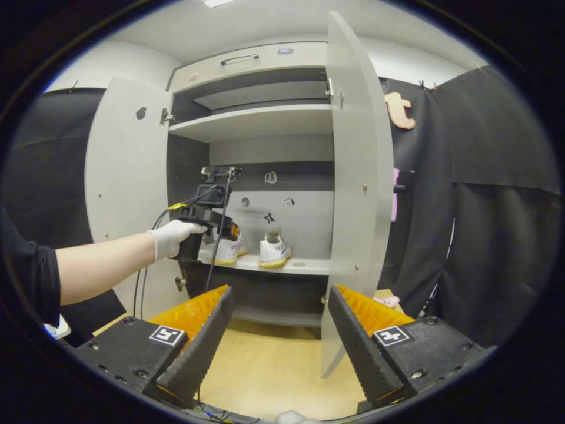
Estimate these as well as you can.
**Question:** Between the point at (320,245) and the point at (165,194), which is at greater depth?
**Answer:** point at (320,245)

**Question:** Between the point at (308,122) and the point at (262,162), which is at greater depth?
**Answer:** point at (262,162)

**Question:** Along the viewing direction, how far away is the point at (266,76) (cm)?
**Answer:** 42.4

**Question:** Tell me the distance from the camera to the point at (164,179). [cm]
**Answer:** 47.0

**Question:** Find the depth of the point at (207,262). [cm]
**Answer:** 49.7

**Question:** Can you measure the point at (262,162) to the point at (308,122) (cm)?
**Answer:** 26.6

